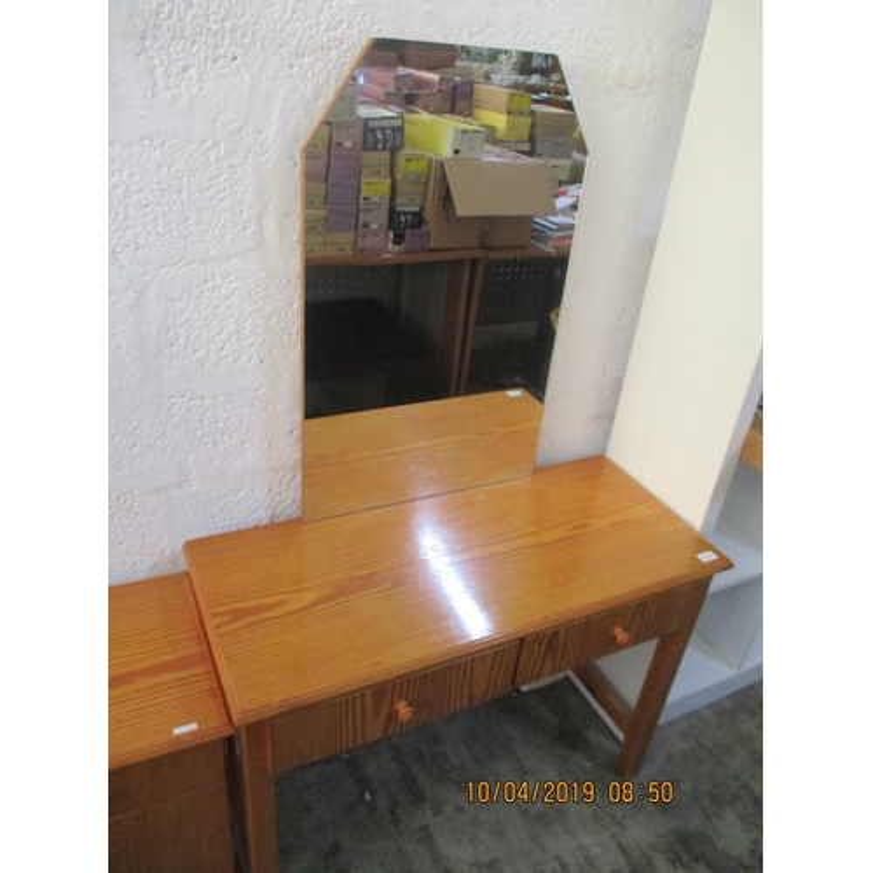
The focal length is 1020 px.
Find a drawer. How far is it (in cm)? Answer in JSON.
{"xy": [390, 708], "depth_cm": 168.2}
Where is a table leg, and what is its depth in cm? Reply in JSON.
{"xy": [657, 687], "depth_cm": 212.9}
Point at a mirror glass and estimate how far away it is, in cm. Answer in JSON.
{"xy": [435, 266], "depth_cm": 184.3}
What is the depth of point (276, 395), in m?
1.81
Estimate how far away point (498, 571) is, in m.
1.83
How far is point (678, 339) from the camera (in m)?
2.02
